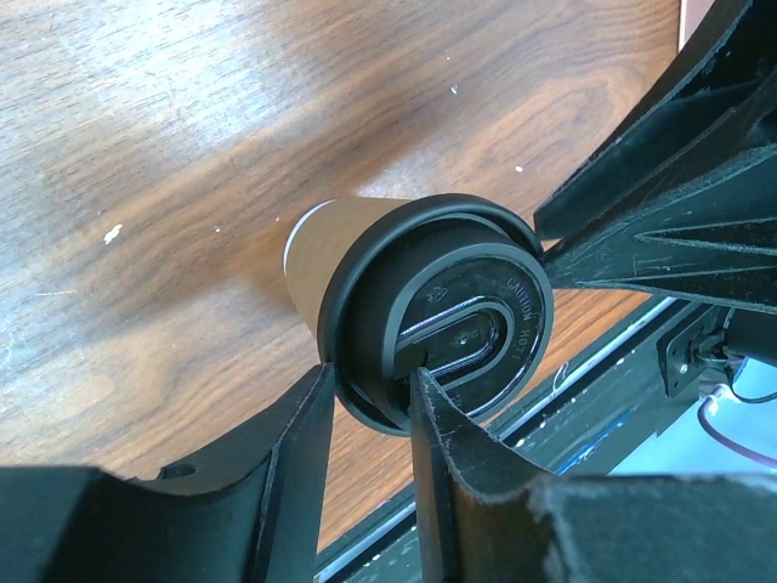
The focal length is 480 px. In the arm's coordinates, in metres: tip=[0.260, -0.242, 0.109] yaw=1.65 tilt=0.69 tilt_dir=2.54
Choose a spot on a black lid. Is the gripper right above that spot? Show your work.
Black lid: at (441, 288)
Going straight down, the gripper lands at: (370, 373)
Gap right in the picture ≈ 0.020 m
Gap up in the picture ≈ 0.026 m
Picture right, in the arm's axes = (cos(yaw), sin(yaw)) = (cos(1.65), sin(1.65)) = (-0.079, 0.997)
Picture up, in the arm's axes = (-sin(yaw), cos(yaw)) = (-0.997, -0.079)
Move = gap right × picture right + gap up × picture up = 0.020 × (-0.079, 0.997) + 0.026 × (-0.997, -0.079) = (-0.028, 0.018) m
Target = tip + move = (0.260, -0.242) + (-0.028, 0.018) = (0.232, -0.224) m
Length of the move = √((-0.028)² + 0.018²) = 0.033 m
Lined up (within 0.02 m)? 0.033 ≥ 0.02, so no
